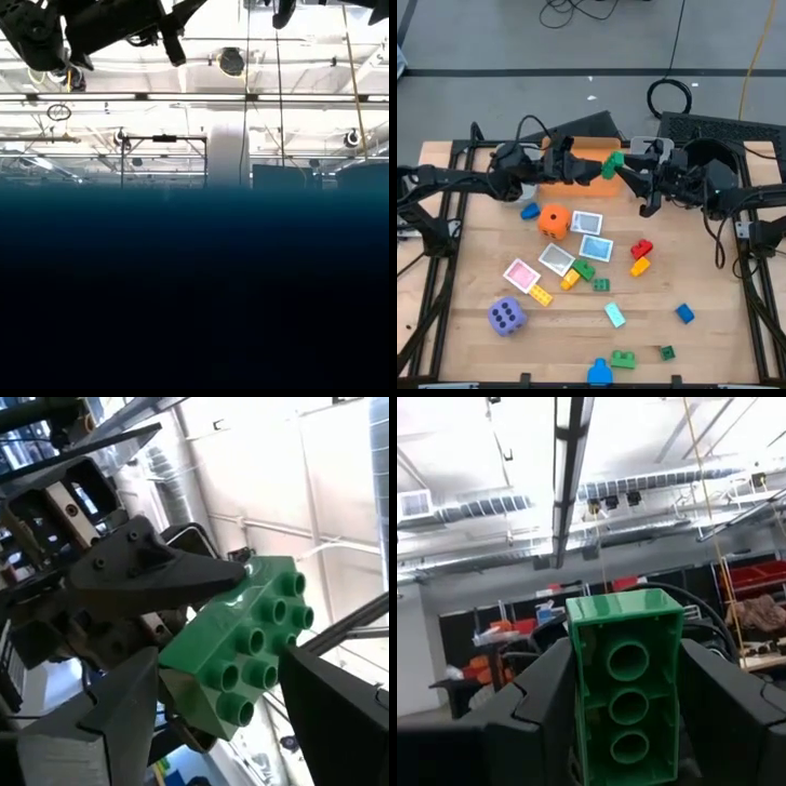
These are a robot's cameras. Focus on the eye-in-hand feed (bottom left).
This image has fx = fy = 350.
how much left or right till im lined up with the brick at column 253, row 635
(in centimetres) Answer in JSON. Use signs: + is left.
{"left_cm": -1.2}
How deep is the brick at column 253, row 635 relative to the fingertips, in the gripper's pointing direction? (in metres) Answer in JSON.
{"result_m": 0.009}
